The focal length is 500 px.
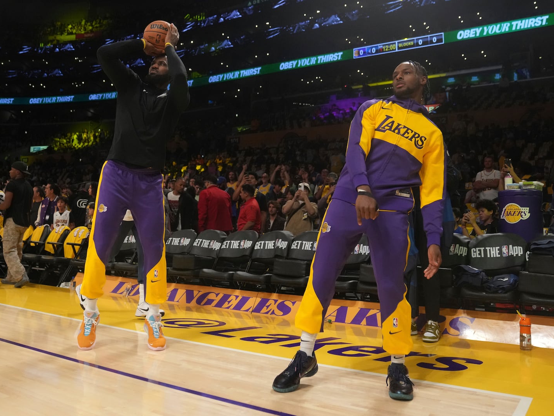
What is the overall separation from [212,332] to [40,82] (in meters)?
32.6

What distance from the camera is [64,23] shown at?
31.8 meters

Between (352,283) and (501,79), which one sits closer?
(352,283)

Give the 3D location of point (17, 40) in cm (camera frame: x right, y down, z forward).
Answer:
(-1590, -1026, 3011)

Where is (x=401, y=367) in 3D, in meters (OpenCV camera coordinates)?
(0.67, 0.86, 2.69)

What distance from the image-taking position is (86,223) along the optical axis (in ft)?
27.5

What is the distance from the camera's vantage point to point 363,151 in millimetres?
2807

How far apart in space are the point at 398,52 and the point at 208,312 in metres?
17.9

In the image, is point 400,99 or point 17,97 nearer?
point 400,99

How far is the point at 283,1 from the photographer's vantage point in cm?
2216

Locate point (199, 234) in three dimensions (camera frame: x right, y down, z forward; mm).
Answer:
(-1038, 353, 6604)

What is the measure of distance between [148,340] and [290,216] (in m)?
4.00

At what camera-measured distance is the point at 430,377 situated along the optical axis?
304 cm

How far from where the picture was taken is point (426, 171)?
9.36 ft

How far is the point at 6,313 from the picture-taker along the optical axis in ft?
15.8

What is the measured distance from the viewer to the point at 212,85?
85.7 ft

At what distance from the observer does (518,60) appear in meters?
19.6

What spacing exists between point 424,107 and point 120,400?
7.45ft

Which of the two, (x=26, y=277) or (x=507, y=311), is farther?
(x=26, y=277)

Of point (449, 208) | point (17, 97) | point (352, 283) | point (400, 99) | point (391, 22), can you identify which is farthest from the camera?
point (17, 97)

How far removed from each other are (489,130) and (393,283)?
42.5ft

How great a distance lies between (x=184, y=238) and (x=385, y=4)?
17.0 metres

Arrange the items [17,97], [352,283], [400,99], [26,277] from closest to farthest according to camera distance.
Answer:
[400,99] < [352,283] < [26,277] < [17,97]
